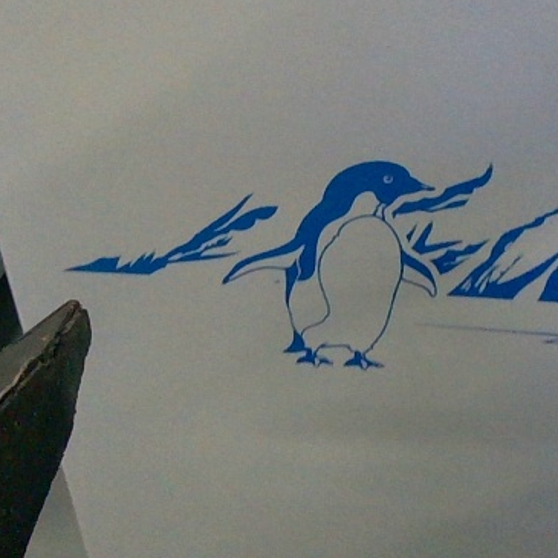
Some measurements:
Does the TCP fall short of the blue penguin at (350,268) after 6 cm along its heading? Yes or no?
Yes

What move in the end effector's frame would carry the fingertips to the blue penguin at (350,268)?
Right: 2.3 cm, then down: 8.8 cm, then forward: 13.6 cm

